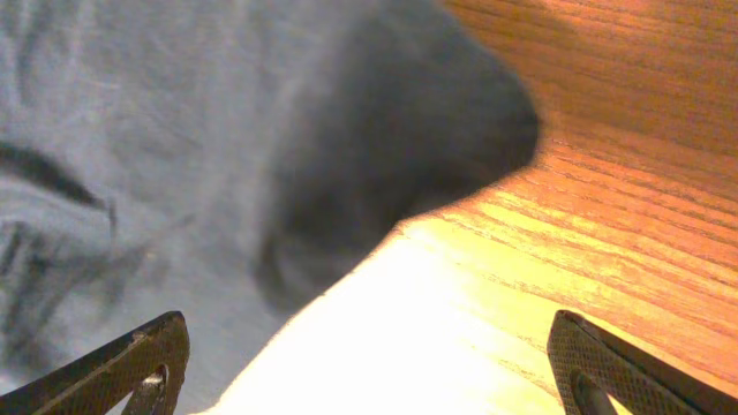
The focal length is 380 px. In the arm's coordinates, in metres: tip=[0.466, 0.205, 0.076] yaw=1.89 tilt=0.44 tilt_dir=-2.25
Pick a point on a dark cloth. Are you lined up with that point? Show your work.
Dark cloth: at (234, 130)
Where the gripper would land: (410, 270)
Offset right in the image ≈ -0.092 m
Offset up in the image ≈ 0.067 m
Image right, in the arm's axes = (cos(yaw), sin(yaw)) = (cos(1.89), sin(1.89)) = (-0.314, 0.949)
Image up, in the arm's axes = (-sin(yaw), cos(yaw)) = (-0.949, -0.314)
Move = offset right × image right + offset up × image up = -0.092 × (-0.314, 0.949) + 0.067 × (-0.949, -0.314) = (-0.035, -0.108) m
Target = tip + move = (0.466, 0.205) + (-0.035, -0.108) = (0.431, 0.097) m
Distance to move = √((-0.035)² + (-0.108)²) = 0.114 m
Lined up (within 0.02 m)? 0.114 ≥ 0.02, so no
